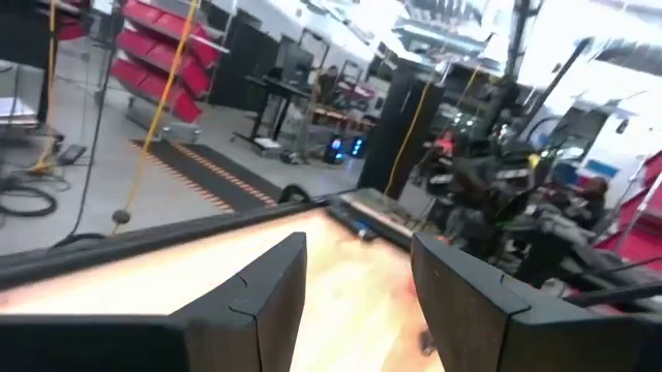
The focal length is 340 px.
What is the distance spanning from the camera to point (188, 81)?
3.539m

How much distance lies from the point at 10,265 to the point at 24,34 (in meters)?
2.773

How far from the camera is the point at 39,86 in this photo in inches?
100.24

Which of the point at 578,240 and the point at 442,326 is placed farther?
the point at 578,240

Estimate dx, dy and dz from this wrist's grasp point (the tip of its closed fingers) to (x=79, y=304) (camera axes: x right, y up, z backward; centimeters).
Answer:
(-25.0, -9.0, -20.3)

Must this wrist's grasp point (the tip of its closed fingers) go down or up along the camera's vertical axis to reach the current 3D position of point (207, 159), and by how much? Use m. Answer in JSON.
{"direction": "up", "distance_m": 0.328}

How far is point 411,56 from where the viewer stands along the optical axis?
4.943m

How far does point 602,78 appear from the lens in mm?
3875

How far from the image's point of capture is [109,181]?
2.322m

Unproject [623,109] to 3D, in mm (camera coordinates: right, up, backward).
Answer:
(3376, 935, -3864)

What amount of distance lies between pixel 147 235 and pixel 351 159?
504.9 cm

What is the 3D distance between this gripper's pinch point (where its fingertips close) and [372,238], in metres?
0.666

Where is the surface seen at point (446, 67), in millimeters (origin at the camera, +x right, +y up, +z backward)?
(1639, 1771, -4859)

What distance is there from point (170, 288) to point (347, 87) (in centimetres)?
500.7

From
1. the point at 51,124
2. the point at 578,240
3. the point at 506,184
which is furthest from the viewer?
the point at 51,124

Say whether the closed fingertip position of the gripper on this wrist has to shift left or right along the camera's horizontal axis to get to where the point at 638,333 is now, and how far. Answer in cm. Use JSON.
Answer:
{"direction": "right", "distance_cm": 2.3}

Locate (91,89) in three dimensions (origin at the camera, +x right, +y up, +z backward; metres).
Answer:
(-2.846, 1.173, -3.893)

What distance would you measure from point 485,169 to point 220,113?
17.902 feet

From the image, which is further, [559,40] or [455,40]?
[455,40]

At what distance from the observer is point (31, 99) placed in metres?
2.561

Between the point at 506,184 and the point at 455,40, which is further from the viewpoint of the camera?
the point at 455,40

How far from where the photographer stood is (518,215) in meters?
0.686

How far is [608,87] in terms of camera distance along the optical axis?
388.0cm

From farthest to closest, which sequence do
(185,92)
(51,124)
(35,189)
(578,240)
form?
1. (185,92)
2. (51,124)
3. (35,189)
4. (578,240)

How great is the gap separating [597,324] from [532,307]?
0.020 metres

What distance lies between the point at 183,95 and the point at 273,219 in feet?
11.261

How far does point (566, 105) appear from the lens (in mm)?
4002
